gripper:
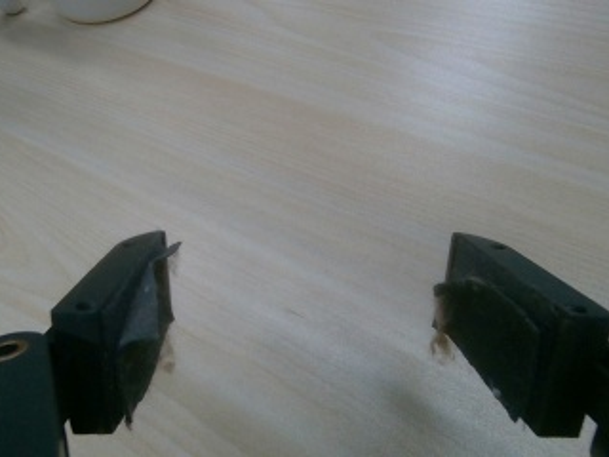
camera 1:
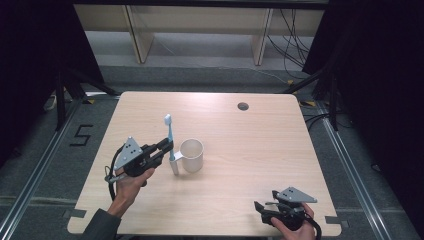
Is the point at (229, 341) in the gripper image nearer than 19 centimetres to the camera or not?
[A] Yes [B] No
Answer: [A] Yes
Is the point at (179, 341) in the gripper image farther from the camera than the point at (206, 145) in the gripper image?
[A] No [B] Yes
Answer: [A] No
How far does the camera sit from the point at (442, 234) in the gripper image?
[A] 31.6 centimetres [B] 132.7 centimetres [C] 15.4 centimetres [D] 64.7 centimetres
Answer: [C] 15.4 centimetres
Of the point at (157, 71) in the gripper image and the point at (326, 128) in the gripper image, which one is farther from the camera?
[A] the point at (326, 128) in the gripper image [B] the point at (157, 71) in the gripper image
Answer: [B] the point at (157, 71) in the gripper image
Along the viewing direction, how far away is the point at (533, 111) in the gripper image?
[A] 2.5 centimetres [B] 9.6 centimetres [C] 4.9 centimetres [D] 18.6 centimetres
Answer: [D] 18.6 centimetres
